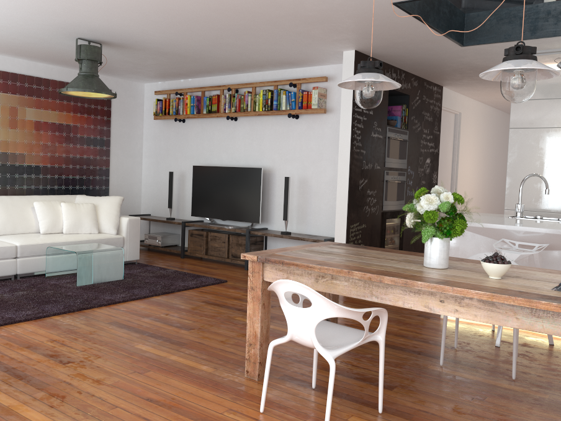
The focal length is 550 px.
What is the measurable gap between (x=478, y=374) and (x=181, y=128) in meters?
5.70

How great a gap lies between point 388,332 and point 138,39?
147 inches

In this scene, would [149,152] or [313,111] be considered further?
[149,152]

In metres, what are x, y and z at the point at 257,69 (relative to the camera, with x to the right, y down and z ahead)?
(-0.29, -1.78, 6.89)

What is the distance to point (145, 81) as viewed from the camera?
8.26 m

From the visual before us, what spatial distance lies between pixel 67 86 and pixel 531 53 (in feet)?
14.6

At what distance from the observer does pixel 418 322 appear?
15.3 ft

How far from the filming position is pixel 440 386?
3.24 meters

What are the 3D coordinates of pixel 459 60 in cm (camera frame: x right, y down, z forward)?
(193, -162, 591)

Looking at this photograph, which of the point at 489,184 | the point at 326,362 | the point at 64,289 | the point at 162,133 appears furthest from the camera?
the point at 489,184

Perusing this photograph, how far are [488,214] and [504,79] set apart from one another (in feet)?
9.02

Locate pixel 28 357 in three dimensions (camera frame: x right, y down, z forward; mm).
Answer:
(-1571, 914, 3446)

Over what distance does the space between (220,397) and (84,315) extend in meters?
1.98

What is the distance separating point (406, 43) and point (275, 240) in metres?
2.94

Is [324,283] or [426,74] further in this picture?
[426,74]

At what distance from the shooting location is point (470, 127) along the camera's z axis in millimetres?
8637

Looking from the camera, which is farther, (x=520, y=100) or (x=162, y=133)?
(x=162, y=133)

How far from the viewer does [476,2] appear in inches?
193

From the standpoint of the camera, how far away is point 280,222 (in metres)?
6.94

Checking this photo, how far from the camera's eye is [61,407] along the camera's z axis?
9.04ft

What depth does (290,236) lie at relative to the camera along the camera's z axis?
21.1 ft

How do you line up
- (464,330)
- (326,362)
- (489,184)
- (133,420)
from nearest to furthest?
(133,420)
(326,362)
(464,330)
(489,184)

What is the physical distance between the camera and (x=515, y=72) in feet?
8.71
